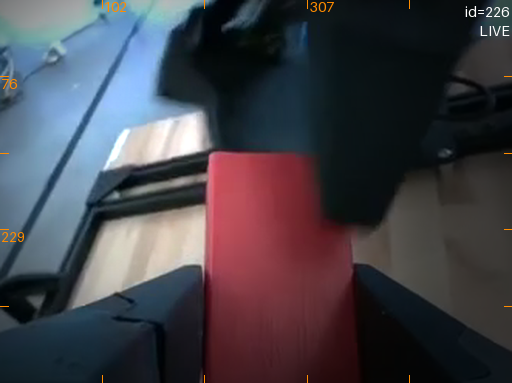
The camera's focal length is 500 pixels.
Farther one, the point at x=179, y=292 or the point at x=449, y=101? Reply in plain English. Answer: Looks like the point at x=449, y=101.
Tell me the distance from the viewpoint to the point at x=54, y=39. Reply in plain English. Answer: It's roughly 391 cm from the lens.
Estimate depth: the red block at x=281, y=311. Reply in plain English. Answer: Approximately 10 cm.
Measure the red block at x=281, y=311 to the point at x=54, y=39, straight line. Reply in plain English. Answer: About 432 cm, straight-line.
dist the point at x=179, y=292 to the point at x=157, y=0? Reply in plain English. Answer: ~399 cm
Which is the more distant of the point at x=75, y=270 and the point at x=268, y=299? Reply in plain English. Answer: The point at x=75, y=270 sits farther back.
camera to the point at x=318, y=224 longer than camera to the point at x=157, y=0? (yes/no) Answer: No.
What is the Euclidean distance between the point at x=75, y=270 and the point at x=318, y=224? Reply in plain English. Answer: They're about 53 cm apart.
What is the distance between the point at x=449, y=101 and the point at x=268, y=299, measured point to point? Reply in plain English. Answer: It's about 47 cm.
